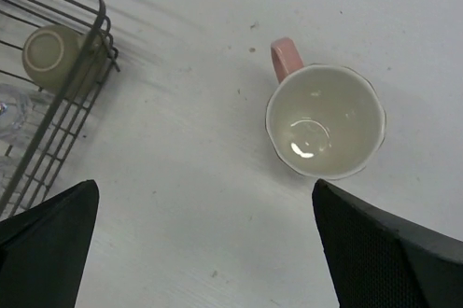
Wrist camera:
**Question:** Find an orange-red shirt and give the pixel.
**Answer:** Not visible

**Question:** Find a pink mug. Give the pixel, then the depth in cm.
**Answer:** x=325, y=122, 31.6 cm

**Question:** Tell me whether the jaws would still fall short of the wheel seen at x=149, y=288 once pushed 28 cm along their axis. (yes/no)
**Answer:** Not in the image

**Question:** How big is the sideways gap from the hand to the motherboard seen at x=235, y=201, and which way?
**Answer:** Not in the image

